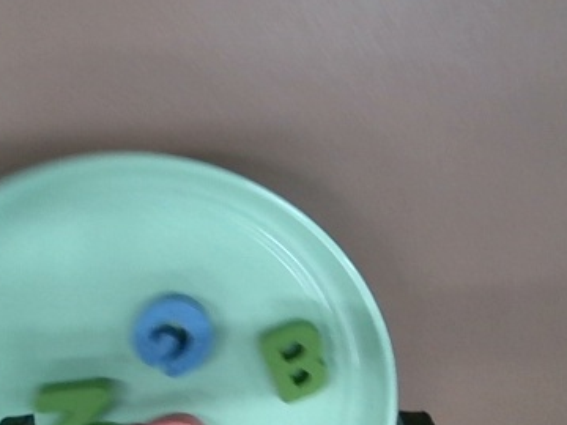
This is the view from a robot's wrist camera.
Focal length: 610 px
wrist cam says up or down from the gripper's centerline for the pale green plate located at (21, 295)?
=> Up
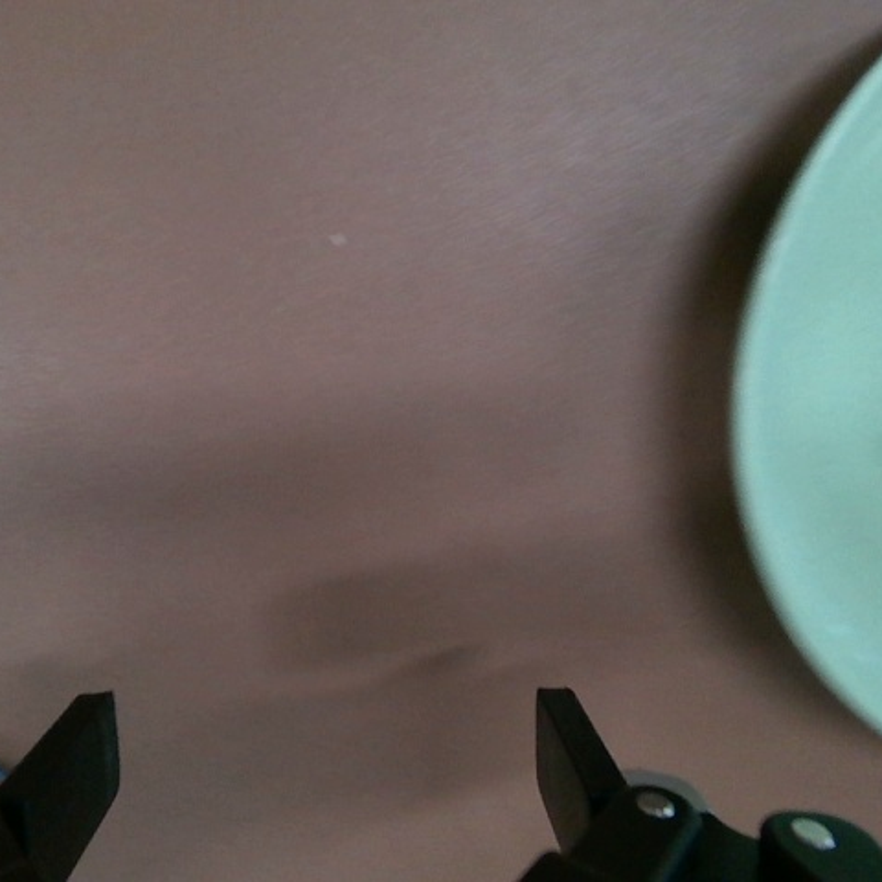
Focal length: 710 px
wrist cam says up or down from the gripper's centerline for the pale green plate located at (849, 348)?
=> Up
